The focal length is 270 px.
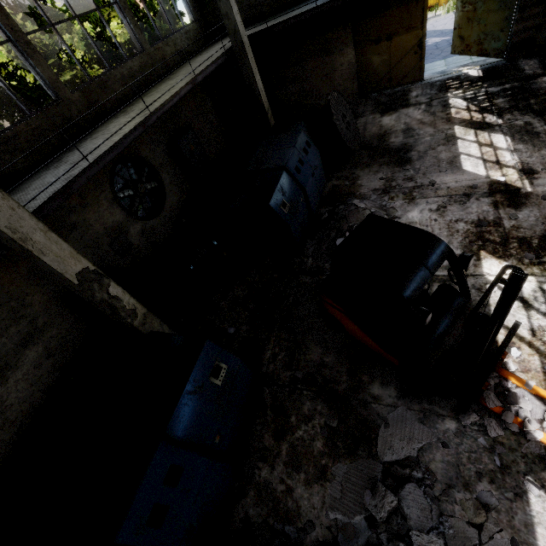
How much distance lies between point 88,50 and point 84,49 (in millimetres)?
2682

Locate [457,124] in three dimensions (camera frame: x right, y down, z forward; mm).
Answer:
(6174, -4947, 9125)

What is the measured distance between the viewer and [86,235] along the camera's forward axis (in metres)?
7.87

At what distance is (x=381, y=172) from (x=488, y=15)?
8.61 m

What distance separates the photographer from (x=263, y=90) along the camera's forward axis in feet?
36.5

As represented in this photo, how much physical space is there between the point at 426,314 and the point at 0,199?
6025 mm

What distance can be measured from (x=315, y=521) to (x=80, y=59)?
18.8 meters

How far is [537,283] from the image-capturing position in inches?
200

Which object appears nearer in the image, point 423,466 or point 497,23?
point 423,466

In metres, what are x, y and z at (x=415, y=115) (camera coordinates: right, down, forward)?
(5.43, -6.01, 10.43)

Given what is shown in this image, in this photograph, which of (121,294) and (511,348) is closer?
(511,348)

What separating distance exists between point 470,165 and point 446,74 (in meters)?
7.00

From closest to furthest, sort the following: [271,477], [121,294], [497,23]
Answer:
[271,477] → [121,294] → [497,23]

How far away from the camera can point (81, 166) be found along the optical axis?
18.3ft

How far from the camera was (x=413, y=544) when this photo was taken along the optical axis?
3.41 m

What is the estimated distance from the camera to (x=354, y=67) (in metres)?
12.2

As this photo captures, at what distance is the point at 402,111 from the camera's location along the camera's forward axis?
11.0 metres

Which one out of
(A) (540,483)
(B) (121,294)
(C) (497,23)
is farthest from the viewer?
(C) (497,23)

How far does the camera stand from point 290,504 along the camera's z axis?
166 inches

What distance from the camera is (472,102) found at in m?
9.68

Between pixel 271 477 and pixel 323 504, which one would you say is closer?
pixel 323 504

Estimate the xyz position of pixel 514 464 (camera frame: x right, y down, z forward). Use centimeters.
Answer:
(328, 260, 370)

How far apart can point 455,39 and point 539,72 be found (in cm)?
464
